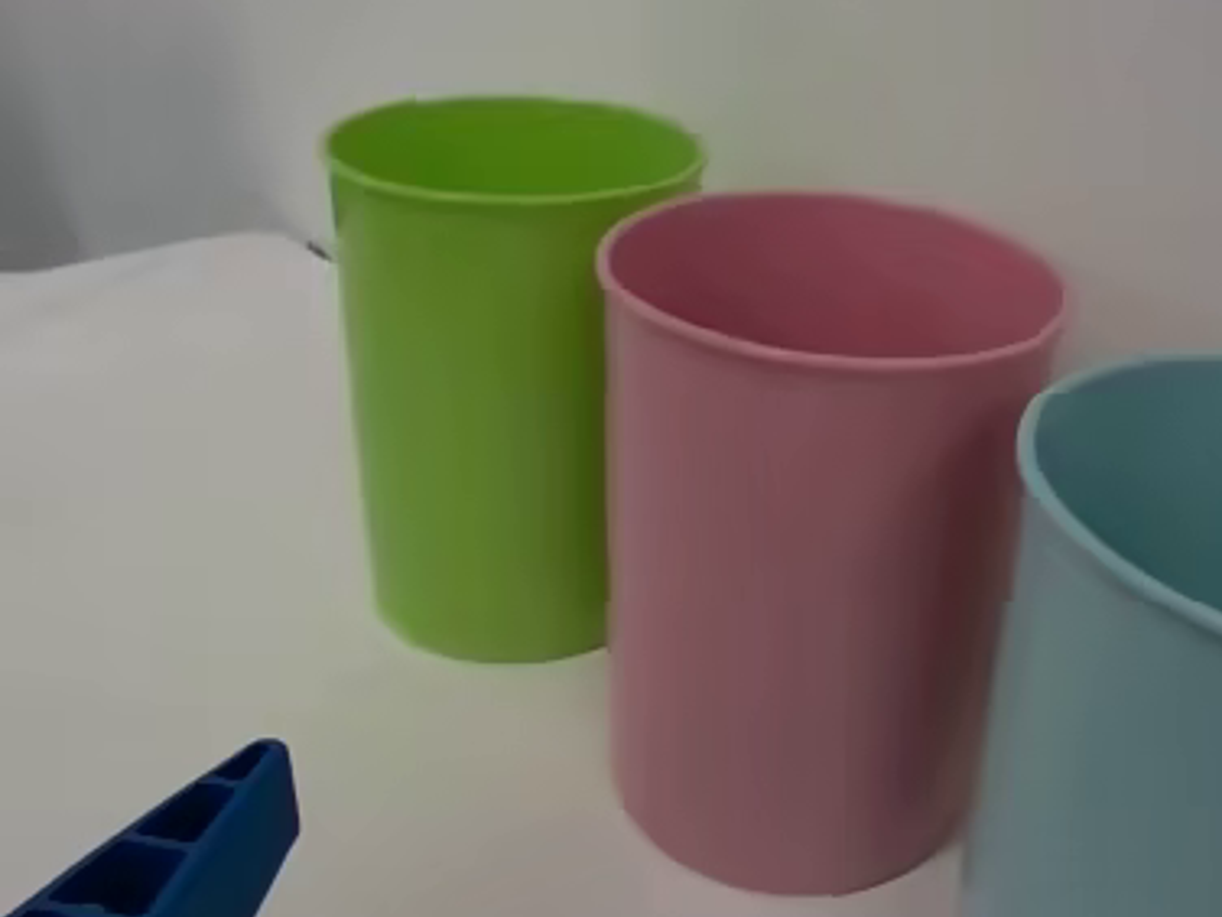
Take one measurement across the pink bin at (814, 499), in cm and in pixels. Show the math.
Physical span: about 26.7 cm
Edge pixels: (830, 196), (830, 892)
Apparent span = 892 - 196 = 696 px
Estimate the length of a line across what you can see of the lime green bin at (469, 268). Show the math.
Physical span: about 26.7 cm
Edge pixels: (513, 99), (513, 658)
Apparent span = 658 - 99 = 559 px
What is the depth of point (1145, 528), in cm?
40.6
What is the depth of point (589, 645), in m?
0.59
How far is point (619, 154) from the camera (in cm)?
60.9
